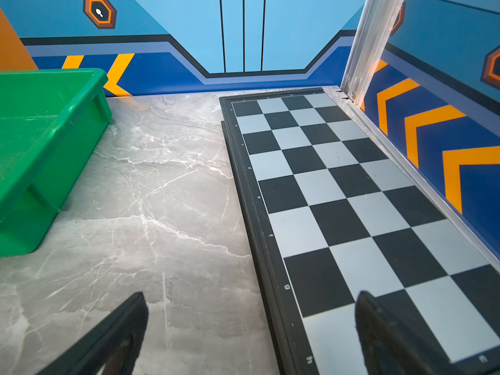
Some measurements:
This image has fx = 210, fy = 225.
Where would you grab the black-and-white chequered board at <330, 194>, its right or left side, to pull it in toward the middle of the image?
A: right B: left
B
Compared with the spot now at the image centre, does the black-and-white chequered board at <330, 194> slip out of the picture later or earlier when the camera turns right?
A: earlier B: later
B
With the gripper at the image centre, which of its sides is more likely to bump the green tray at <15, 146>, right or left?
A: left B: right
A
